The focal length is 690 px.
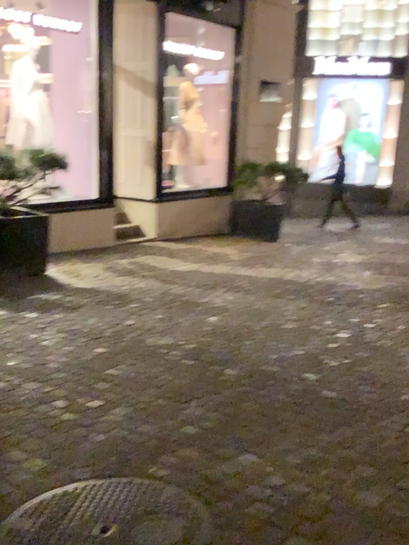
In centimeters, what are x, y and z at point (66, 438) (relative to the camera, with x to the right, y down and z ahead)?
(-58, 70, 288)

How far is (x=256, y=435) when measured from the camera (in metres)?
2.95

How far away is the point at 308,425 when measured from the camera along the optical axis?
307cm

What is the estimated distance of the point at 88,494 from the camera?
7.93ft

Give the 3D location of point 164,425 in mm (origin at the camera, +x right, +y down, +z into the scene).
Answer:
(-178, 683, 3043)

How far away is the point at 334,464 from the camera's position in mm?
2679

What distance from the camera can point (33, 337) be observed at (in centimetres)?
431

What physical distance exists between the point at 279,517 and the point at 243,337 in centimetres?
217

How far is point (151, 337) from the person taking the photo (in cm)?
438

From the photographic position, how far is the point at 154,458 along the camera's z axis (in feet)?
8.90

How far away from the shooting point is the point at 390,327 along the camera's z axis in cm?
468

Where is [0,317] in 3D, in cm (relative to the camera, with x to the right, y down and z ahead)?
(-140, 31, 473)

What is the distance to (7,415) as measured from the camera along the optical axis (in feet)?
10.2
